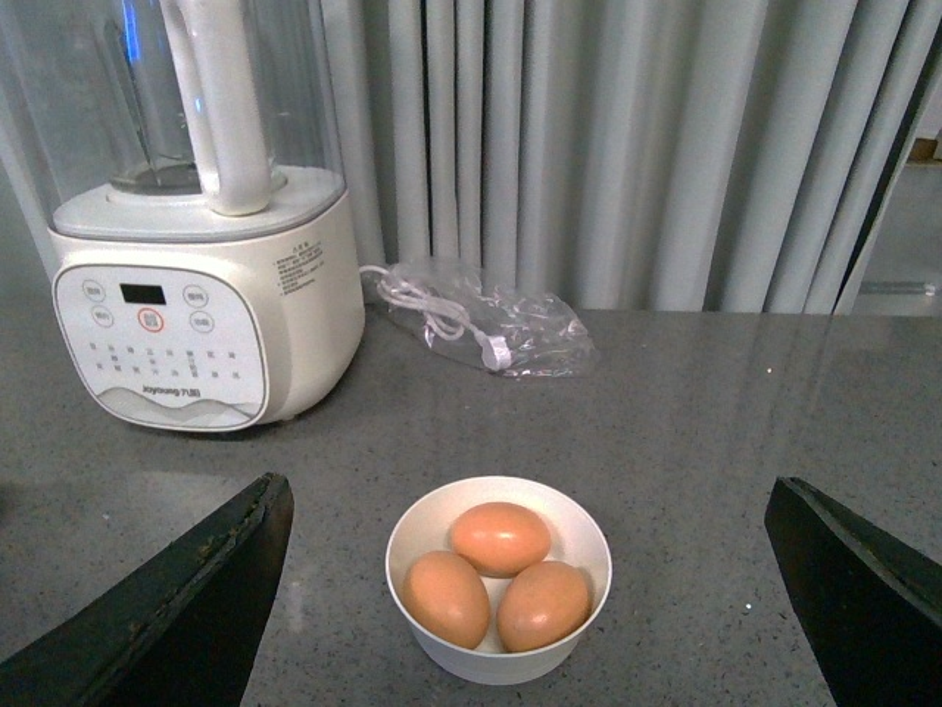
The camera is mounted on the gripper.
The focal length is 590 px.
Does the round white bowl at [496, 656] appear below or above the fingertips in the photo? In the photo, the round white bowl at [496, 656] is below the fingertips.
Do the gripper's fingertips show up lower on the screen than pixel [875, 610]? No.
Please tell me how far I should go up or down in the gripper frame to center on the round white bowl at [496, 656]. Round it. Go 17 centimeters down.
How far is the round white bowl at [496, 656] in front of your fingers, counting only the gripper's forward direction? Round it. 8 centimeters from the fingertips.
